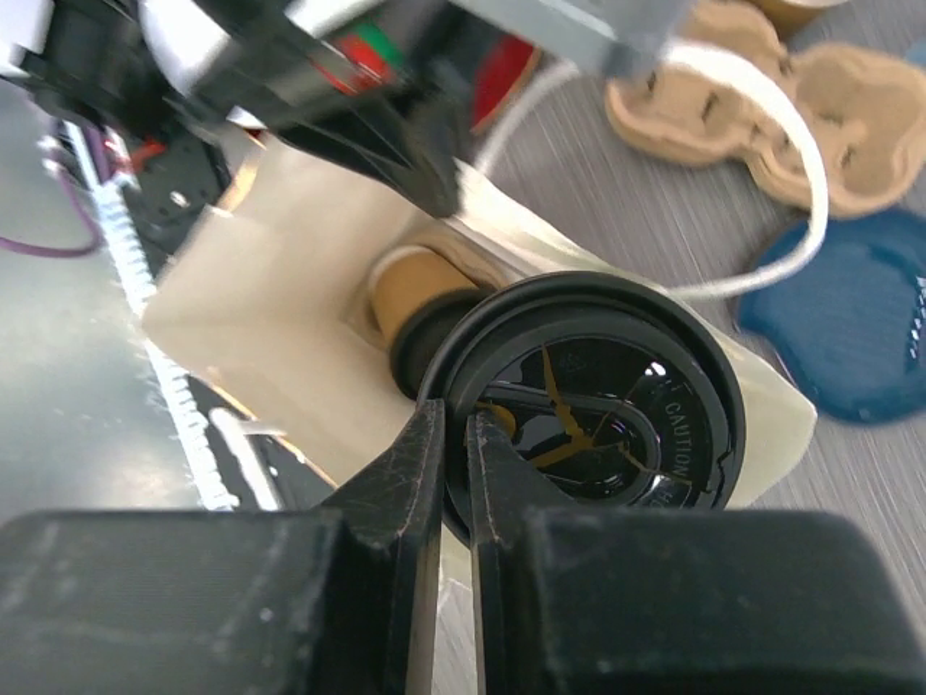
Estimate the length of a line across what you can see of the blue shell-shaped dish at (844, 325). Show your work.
True size ≈ 14.3 cm
Edges: (831, 220), (831, 416)
Size in the image = 416 - 220 = 196 px
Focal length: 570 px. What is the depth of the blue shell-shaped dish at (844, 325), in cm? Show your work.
Depth = focal length · true size / size in the image = 570 · 14.3 / 196 = 41.6 cm
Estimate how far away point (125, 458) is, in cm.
50.3
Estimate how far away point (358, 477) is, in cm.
9.2
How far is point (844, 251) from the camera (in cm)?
41.6
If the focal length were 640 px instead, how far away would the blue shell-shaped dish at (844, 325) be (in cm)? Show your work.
Depth = focal length · true size / size in the image = 640 · 14.3 / 196 = 46.7 cm
